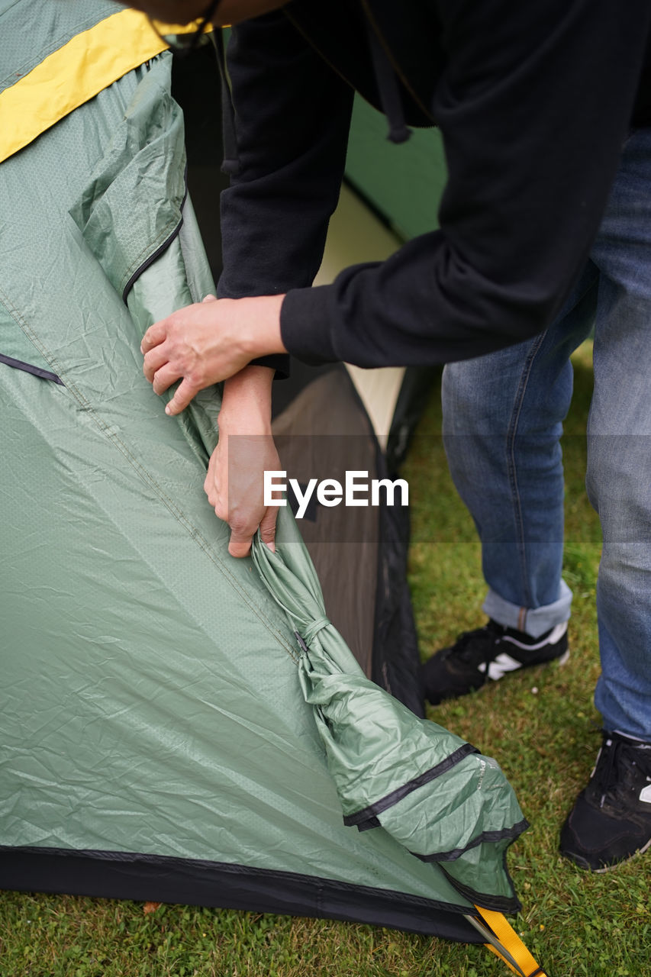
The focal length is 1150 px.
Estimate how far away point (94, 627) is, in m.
1.646
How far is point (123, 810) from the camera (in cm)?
173.7
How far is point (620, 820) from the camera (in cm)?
182.8
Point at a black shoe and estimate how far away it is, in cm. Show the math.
Position in the image: (487, 659)
Edge pixels: (420, 680), (565, 633)
Size in pixels = √((565 - 420)² + (680 - 633)²) = 152 px
Physical size ≈ 28.3 cm
Distance from the camera = focal length · physical size / size in pixels = 1150 · 28.3 / 152 = 214.1 cm
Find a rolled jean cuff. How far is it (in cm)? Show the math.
Position in the image: (529, 614)
Edge pixels: (485, 613), (569, 611)
Size in pixels = √((569 - 485)² + (613 - 611)²) = 84 px
Physical size ≈ 15.4 cm
Distance from the camera = focal length · physical size / size in pixels = 1150 · 15.4 / 84 = 210.8 cm
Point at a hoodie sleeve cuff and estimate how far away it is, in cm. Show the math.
Position in the image: (308, 324)
Edge pixels: (303, 288), (313, 365)
Size in pixels = √((313 - 303)² + (365 - 288)²) = 78 px
Physical size ≈ 9.1 cm
Distance from the camera = focal length · physical size / size in pixels = 1150 · 9.1 / 78 = 134.2 cm
